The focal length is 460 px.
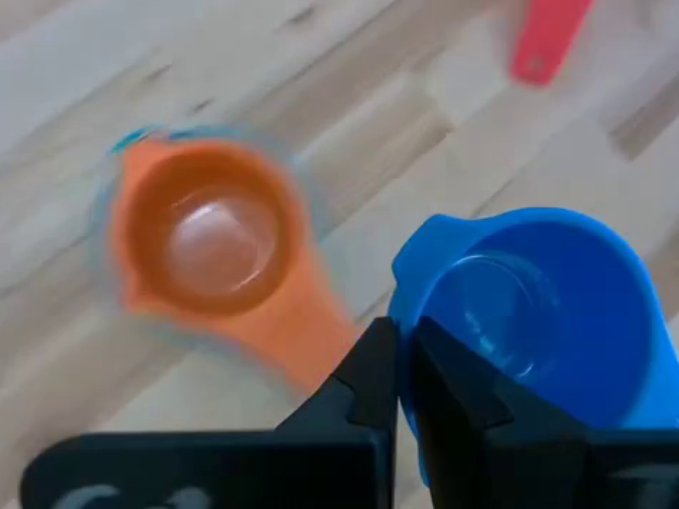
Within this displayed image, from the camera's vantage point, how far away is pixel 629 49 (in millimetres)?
280

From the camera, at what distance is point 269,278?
0.218m

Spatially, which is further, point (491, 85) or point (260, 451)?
point (491, 85)

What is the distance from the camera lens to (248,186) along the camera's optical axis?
8.64 inches

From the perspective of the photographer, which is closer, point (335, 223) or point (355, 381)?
point (355, 381)

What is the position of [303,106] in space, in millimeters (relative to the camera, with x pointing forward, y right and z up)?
(245, -19, 78)

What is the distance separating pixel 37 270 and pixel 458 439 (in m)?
0.222

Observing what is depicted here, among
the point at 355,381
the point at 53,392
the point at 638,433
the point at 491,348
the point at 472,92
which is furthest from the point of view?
the point at 472,92

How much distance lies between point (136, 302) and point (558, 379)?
167 mm

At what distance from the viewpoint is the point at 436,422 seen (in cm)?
7.8

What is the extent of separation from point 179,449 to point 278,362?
177 mm

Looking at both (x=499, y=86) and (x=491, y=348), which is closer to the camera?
(x=491, y=348)

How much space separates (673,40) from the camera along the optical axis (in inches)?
11.26

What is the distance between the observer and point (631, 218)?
0.890 ft

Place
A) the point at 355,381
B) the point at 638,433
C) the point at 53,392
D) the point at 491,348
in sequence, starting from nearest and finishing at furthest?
the point at 638,433, the point at 355,381, the point at 491,348, the point at 53,392

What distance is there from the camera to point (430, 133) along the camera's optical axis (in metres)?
0.255

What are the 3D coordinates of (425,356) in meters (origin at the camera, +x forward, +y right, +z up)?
(0.084, 0.016, -0.019)

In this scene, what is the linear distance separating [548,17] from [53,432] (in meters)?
0.342

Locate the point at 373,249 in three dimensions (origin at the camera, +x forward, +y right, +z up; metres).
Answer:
(0.247, 0.019, 0.003)

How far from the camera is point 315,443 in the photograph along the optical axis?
0.035 meters

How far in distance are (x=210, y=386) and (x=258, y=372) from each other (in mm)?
24

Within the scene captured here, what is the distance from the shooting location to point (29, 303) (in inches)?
8.67

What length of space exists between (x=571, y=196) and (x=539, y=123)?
0.153 feet
